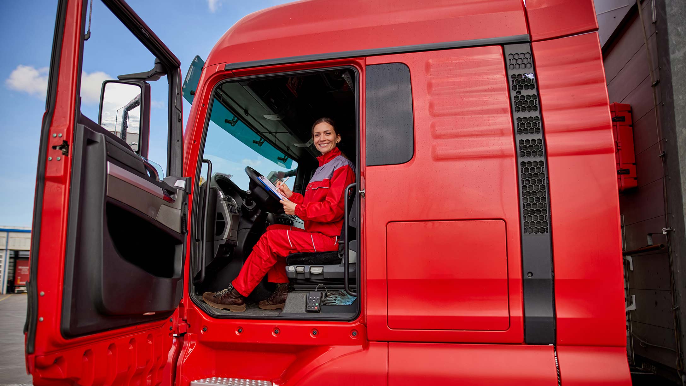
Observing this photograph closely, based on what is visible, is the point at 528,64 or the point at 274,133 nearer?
the point at 528,64

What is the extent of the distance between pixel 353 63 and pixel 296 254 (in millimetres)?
1217

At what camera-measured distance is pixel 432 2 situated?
2180mm

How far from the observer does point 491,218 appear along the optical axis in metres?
1.91

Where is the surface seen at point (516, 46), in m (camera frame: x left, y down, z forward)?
(-0.88, -0.75, 2.07)

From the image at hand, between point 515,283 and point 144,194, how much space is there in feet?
5.70

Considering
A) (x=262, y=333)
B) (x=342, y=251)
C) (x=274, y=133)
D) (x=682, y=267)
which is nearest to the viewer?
(x=682, y=267)

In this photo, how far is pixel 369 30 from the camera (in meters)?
2.22

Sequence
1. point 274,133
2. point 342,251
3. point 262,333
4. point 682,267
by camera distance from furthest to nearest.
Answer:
point 274,133 → point 342,251 → point 262,333 → point 682,267

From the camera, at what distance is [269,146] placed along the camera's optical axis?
384cm

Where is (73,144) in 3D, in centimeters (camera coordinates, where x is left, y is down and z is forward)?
(104, -19, 158)

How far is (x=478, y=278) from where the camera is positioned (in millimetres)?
1895

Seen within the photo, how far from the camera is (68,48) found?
1627 mm

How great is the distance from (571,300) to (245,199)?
7.50 ft

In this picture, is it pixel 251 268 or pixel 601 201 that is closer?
pixel 601 201

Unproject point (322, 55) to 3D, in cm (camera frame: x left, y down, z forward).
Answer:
(11, -75, 224)

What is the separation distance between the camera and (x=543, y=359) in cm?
183

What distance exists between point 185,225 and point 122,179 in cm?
47

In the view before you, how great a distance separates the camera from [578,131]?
191 centimetres

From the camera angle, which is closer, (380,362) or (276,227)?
(380,362)

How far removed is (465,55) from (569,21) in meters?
0.52

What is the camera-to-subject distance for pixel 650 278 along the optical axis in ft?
6.65

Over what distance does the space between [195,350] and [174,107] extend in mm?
1379
